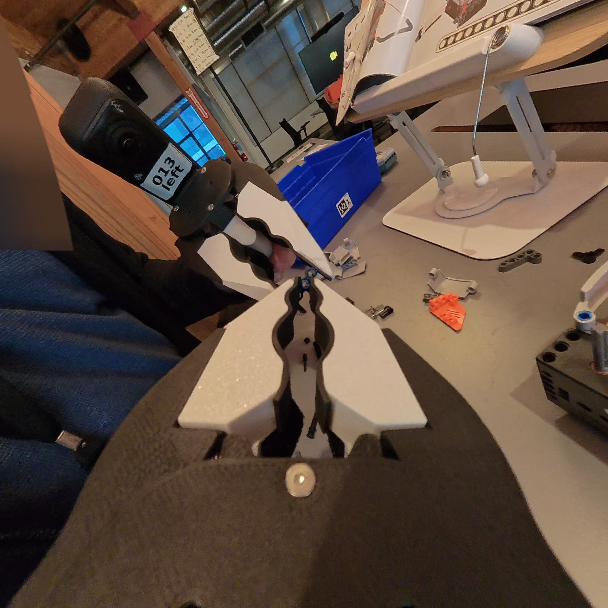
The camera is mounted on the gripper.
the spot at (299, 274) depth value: 47 centimetres
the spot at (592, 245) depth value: 23 centimetres
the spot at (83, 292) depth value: 26 centimetres
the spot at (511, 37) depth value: 17 centimetres
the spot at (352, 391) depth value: 7 centimetres
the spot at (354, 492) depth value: 5 centimetres
